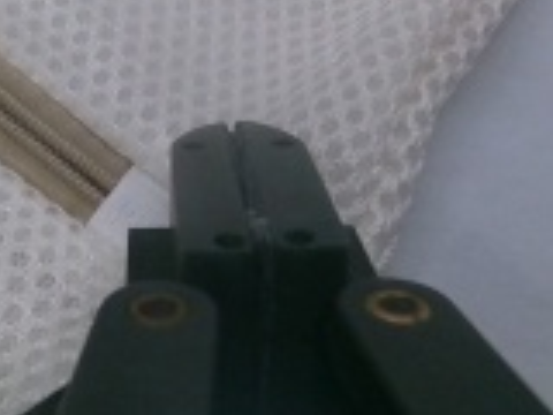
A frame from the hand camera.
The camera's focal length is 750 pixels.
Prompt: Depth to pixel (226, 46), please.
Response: Measured from the camera, pixel (226, 46) is 4.4 inches away.

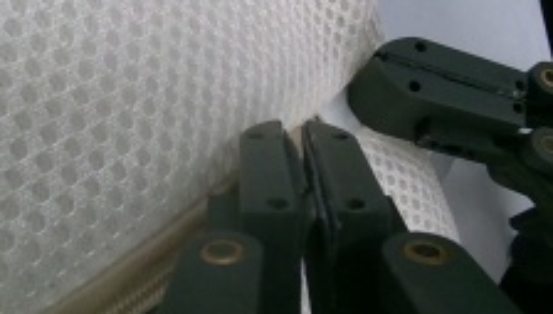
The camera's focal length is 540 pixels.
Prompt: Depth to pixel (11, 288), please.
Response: Measured from the camera, pixel (11, 288) is 2.8 inches away.

